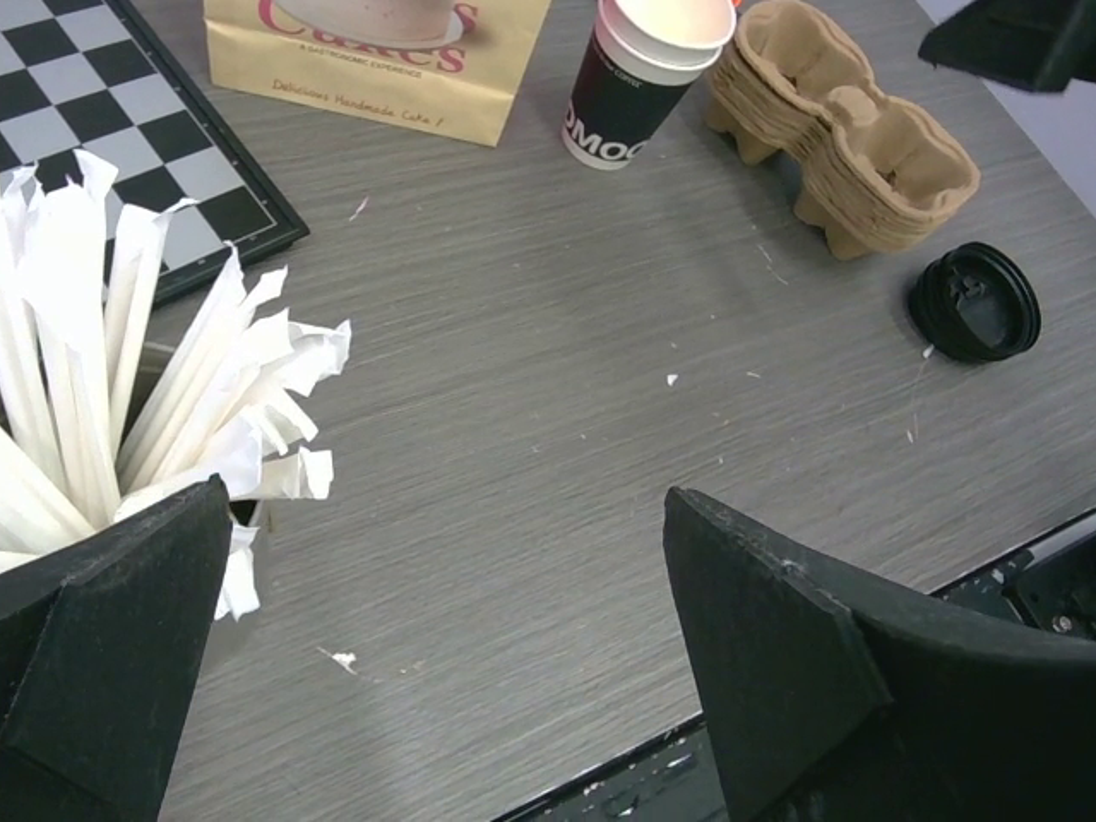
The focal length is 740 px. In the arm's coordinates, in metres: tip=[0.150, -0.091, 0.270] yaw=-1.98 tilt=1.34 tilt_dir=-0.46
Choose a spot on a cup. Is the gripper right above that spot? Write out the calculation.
Cup: at (656, 41)
Spot straight below the gripper: (336, 675)
Offset right in the image ~ 0.159 m
Offset up in the image ~ 0.358 m
Image right, in the arm's axes = (cos(yaw), sin(yaw)) = (cos(-1.98), sin(-1.98)) = (-0.398, -0.917)
Image up, in the arm's axes = (-sin(yaw), cos(yaw)) = (0.917, -0.398)
Move = offset right * image right + offset up * image up = 0.159 * (-0.398, -0.917) + 0.358 * (0.917, -0.398) = (0.265, -0.288) m
Target = tip + move = (0.150, -0.091) + (0.265, -0.288) = (0.415, -0.379) m
Length of the move = sqrt(0.265**2 + (-0.288)**2) = 0.391 m
Lined up (within 0.02 m)? 0.391 >= 0.02, so no
